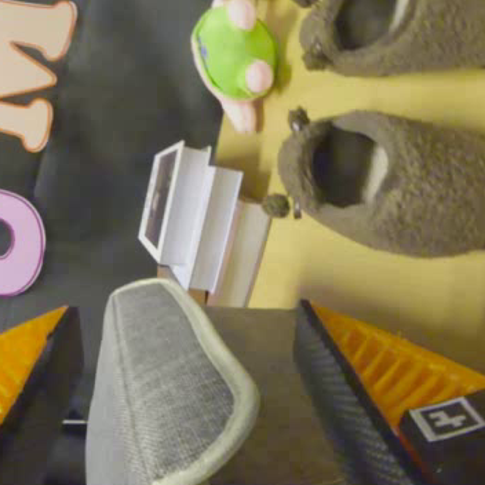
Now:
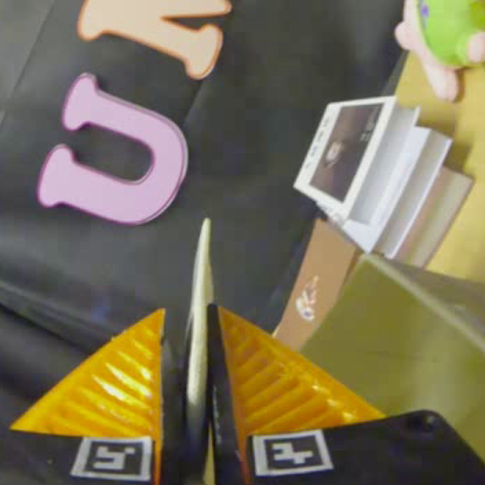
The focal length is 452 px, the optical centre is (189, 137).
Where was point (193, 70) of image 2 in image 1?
[30, 145]
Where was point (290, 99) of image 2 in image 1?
[134, 157]
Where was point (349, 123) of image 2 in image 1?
[164, 172]
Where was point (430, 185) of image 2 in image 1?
[230, 220]
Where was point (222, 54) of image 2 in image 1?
[55, 125]
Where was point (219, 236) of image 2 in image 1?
[90, 295]
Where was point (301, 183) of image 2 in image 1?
[141, 236]
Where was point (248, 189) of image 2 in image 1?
[108, 249]
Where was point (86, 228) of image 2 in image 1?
out of view
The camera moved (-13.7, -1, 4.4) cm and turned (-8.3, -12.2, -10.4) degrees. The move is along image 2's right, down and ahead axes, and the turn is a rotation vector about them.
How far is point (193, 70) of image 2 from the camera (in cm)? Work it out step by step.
Same point in image 1: (30, 145)
Lens distortion: too large to triangulate
Depth by eye ≈ 94.2 cm
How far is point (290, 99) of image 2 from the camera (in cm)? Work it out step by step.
Same point in image 1: (134, 157)
Lens distortion: too large to triangulate
Depth by eye ≈ 94.7 cm
